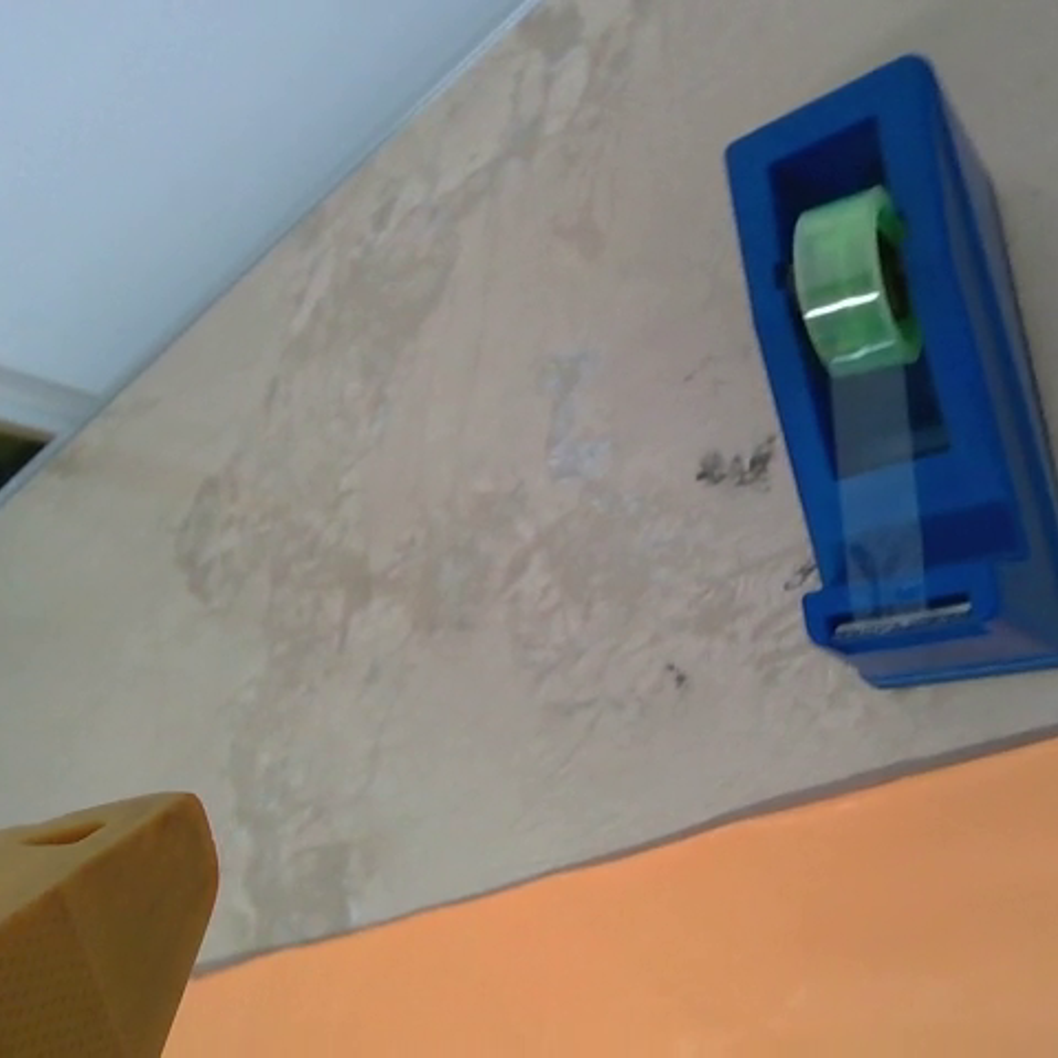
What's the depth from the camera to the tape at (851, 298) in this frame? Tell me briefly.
Depth: 19.9 cm.
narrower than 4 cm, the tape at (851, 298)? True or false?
True
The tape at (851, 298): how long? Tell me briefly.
Maybe 4.0 cm.
